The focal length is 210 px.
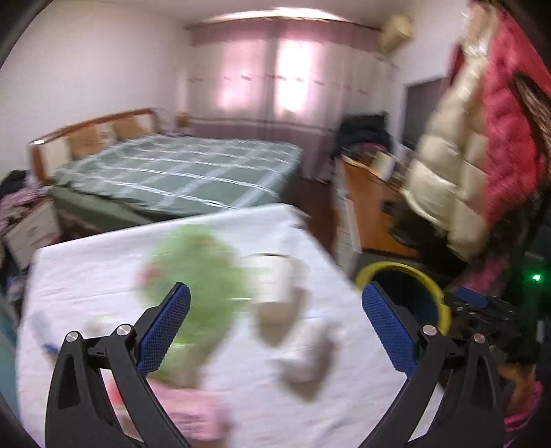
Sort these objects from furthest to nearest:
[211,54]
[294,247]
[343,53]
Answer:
[211,54] > [343,53] > [294,247]

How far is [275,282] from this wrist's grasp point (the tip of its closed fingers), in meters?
0.133

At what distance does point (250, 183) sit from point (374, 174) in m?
1.112

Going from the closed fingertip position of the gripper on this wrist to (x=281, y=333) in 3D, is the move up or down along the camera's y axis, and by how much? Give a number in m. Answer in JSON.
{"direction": "down", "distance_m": 0.104}

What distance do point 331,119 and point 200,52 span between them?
2.368 meters

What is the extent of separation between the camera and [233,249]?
1.260 ft

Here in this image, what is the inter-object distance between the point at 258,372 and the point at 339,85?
309.9cm

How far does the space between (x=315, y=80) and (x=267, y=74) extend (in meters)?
0.683

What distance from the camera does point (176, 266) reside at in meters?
0.226

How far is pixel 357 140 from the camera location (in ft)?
6.891

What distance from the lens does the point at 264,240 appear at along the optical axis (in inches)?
16.10

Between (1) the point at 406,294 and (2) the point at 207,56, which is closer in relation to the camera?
(1) the point at 406,294

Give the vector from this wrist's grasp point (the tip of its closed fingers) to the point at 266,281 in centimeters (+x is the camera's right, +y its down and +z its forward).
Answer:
(-0.8, 3.3, 12.9)

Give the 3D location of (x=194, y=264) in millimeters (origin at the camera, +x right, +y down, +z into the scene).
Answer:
(-97, 45, 243)

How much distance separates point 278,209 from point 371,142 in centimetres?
206.7

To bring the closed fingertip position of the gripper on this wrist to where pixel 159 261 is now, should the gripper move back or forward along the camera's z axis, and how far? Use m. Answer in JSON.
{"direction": "forward", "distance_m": 0.085}

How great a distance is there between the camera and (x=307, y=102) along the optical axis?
254.0 cm

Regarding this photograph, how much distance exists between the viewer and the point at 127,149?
5.653 feet

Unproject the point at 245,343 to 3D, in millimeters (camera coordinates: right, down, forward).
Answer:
(-36, 145, 235)

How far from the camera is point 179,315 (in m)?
0.094

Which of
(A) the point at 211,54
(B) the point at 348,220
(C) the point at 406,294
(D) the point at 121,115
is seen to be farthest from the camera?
(A) the point at 211,54

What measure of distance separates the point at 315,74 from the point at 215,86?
1519 mm

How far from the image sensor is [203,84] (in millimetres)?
2659

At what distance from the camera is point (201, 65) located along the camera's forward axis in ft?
8.201

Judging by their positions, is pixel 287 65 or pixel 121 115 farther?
pixel 287 65

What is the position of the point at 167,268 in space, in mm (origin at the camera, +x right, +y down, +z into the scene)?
(-121, 47, 218)
